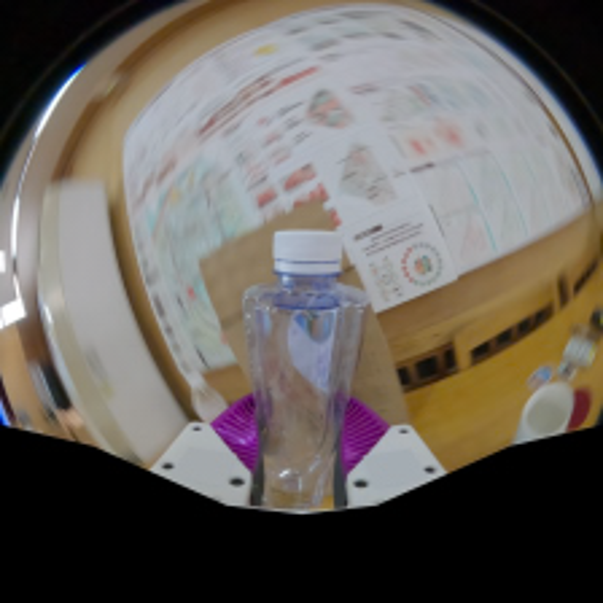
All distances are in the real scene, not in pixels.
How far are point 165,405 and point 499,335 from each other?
1.062m

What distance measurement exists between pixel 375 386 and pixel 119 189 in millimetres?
1147

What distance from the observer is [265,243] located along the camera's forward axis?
1.074ft

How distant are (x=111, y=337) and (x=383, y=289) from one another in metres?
0.824

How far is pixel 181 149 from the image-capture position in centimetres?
55.6

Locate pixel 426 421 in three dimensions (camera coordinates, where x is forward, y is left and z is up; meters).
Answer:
(0.334, -0.222, -0.214)

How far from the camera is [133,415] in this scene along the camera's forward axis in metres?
0.547

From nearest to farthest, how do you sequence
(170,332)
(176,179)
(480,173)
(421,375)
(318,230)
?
(318,230), (480,173), (421,375), (176,179), (170,332)

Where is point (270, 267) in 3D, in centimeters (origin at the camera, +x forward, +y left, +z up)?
(33.1, 4.4, 4.7)

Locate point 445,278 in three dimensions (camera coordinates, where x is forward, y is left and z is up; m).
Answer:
(0.410, -0.289, 0.044)

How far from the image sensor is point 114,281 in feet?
2.150

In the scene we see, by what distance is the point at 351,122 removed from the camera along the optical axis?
0.406 metres

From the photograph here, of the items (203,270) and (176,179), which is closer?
(203,270)

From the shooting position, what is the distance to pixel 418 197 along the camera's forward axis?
0.402 m

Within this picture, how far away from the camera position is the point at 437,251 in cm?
40.7

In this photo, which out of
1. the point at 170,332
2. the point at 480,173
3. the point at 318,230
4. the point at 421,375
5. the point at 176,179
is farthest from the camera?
the point at 170,332

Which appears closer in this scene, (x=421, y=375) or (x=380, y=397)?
(x=380, y=397)

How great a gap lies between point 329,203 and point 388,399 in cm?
39.7

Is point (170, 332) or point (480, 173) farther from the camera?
point (170, 332)

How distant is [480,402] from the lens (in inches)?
11.30

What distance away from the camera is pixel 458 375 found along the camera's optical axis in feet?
1.312

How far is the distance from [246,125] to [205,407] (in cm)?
67.3

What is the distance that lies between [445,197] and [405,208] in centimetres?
9.9
